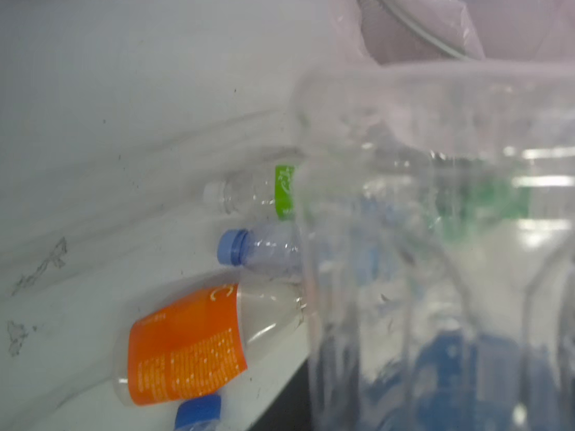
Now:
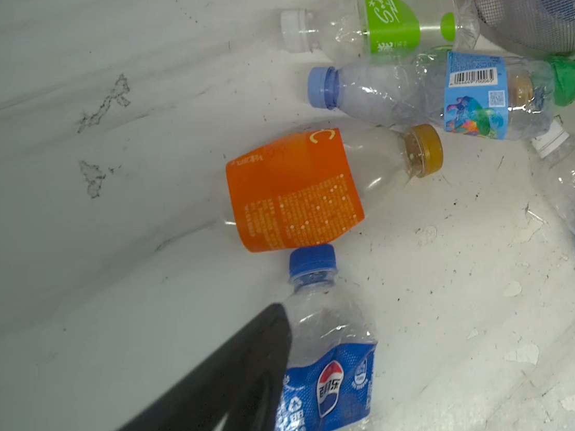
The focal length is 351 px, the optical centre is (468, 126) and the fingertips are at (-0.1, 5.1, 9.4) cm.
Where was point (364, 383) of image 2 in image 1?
out of view
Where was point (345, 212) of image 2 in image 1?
[228, 363]
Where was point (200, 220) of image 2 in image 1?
[103, 374]
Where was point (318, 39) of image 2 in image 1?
[234, 204]
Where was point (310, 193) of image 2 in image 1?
[200, 348]
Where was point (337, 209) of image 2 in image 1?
[221, 361]
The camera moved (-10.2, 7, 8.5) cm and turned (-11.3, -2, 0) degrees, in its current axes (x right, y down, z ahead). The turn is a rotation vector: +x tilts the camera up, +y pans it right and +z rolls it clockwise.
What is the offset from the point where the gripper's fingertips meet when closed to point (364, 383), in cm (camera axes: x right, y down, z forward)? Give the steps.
In image 1: out of view, so can't triangulate
Depth ≈ 22.2 cm
Right of the camera ≈ -6.6 cm
Down from the camera ≈ 15.2 cm
From the fingertips = (right, down, depth) − fingertips = (-6.6, 15.2, 22.2) − (-0.1, 5.1, 9.4) = (-6.5, 10.1, 12.8) cm
Between the fingers? no
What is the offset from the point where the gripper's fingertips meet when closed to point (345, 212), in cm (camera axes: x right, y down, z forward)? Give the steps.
In image 1: (228, 363)
Lens distortion: small
Without the rotation = (228, 363) rotated by (11.3, 2, 0) degrees = (268, 269)
Parallax in x = 268 − 345 = -77 px
Pixels from centre = 268 − 468 = -200 px
Depth = (focal length × move right − pixels from centre × move ahead) ÷ parallax = (351 × (-10.2) − (-200) × 8.5) ÷ (-77) = (-3580.2 − (-1700)) ÷ (-77) = -1880.2 ÷ (-77) = 24.4 cm
Right of the camera ≈ -8.5 cm
Down from the camera ≈ 5.6 cm
From the fingertips = (right, down, depth) − fingertips = (-8.5, 5.6, 24.4) − (-0.1, 5.1, 9.4) = (-8.4, 0.5, 15.0) cm
Between the fingers? no
